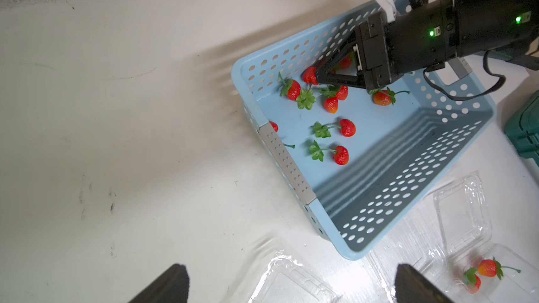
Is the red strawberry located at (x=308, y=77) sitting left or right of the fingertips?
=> Right
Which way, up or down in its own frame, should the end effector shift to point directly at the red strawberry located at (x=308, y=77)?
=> Up
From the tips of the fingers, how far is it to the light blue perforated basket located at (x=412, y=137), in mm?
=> Roughly 322 millimetres
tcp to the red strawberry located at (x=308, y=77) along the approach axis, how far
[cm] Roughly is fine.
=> Roughly 25 centimetres
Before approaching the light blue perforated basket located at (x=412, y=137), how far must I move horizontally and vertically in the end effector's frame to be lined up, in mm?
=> 193 millimetres right, 44 millimetres down
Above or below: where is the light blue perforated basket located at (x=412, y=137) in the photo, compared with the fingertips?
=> Above
